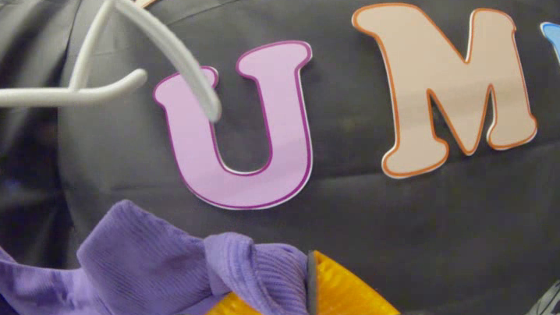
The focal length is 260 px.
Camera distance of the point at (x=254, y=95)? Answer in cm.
About 37.8 centimeters from the camera.
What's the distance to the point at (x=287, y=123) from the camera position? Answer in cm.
Around 36.7 centimeters.
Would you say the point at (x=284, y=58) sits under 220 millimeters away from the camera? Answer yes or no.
No
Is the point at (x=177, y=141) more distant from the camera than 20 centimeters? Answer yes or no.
Yes
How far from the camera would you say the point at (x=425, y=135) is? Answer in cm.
Estimated at 32.8 centimeters.
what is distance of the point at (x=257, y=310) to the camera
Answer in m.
0.077 meters.
